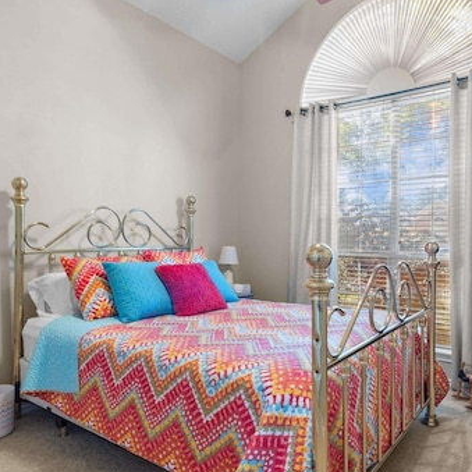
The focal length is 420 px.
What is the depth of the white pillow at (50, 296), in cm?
250.6
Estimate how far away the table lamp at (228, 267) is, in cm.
385.0
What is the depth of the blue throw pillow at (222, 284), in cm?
303.9
